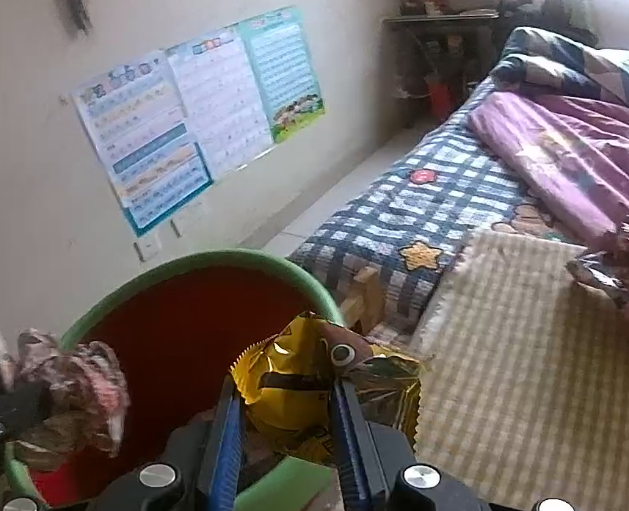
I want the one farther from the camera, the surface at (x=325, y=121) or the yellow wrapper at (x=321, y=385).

The farther one is the surface at (x=325, y=121).

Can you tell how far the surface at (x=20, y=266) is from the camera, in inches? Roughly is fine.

It's 47in away.

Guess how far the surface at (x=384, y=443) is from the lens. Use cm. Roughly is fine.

The depth is 9cm.

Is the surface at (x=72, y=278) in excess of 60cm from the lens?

Yes.

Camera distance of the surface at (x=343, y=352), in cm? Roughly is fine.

Around 12cm.

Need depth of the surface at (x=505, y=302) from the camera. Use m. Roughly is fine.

About 0.32m.

